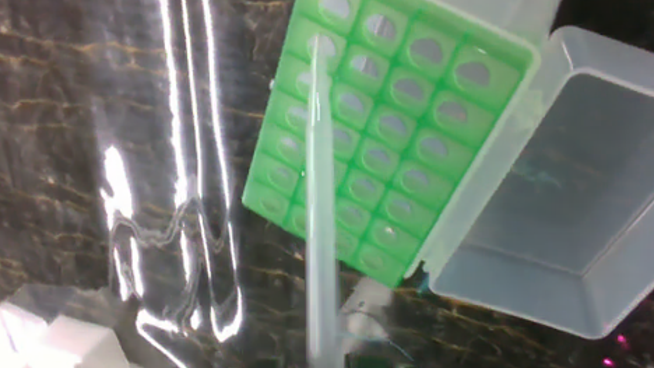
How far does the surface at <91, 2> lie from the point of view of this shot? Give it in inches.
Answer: Roughly 17.8 inches.
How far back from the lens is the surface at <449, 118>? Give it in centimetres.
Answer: Roughly 22.5 centimetres.
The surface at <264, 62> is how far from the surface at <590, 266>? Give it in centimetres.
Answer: Roughly 23.2 centimetres.
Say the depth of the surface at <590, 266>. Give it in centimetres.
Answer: Roughly 34.3 centimetres.
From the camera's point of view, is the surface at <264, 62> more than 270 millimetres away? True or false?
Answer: True.
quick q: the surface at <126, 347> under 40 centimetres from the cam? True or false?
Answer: False.
